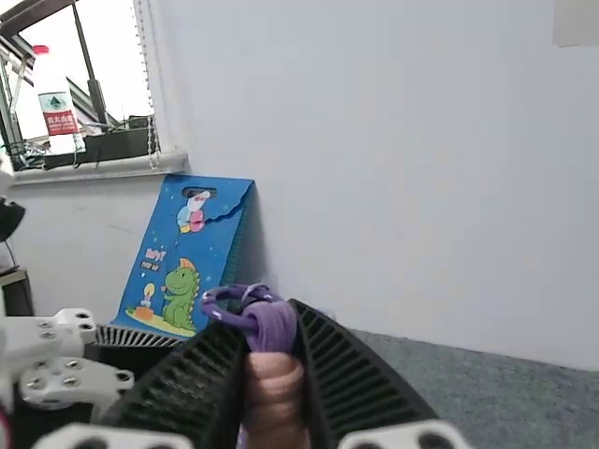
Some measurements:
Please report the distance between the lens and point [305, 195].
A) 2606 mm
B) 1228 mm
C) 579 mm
C) 579 mm
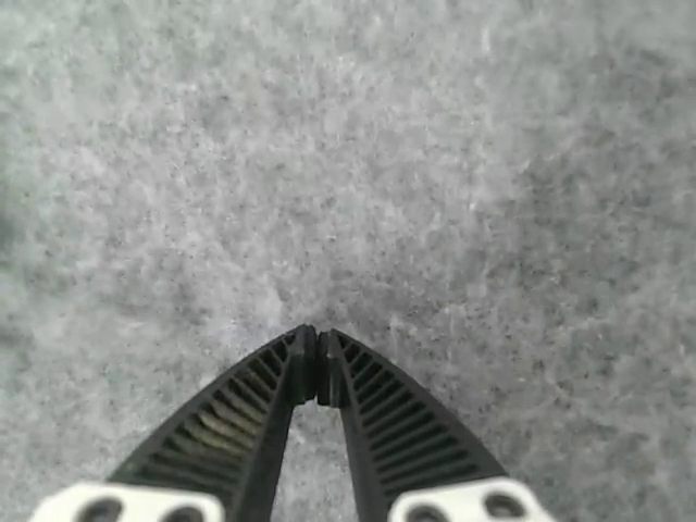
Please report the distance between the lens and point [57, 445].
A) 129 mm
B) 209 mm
A) 129 mm
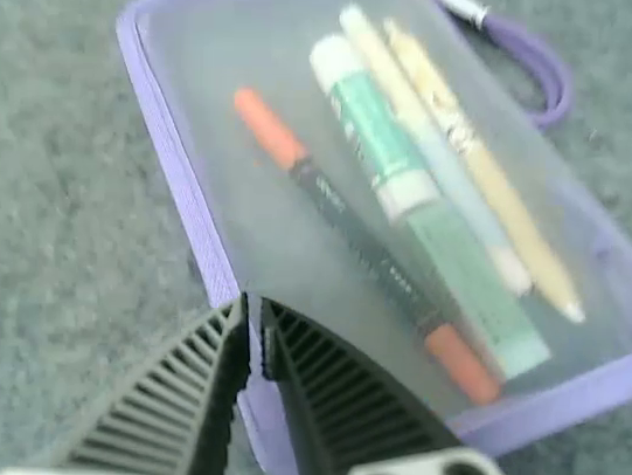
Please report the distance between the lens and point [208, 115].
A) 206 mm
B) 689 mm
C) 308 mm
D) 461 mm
A) 206 mm
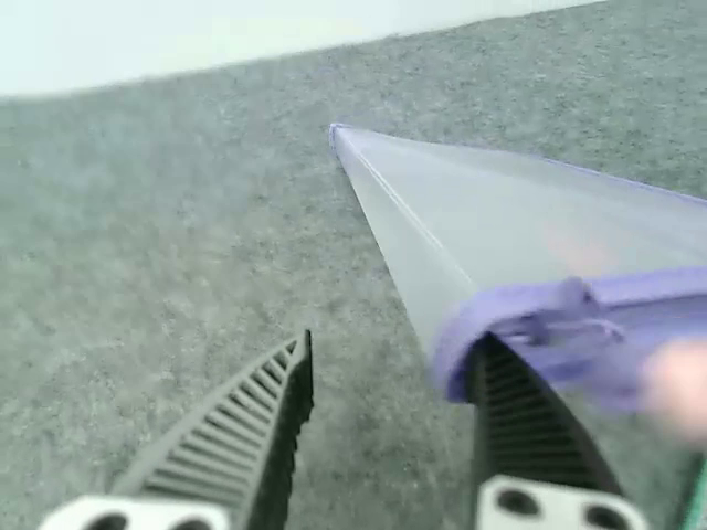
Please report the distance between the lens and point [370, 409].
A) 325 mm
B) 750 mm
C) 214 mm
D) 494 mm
C) 214 mm
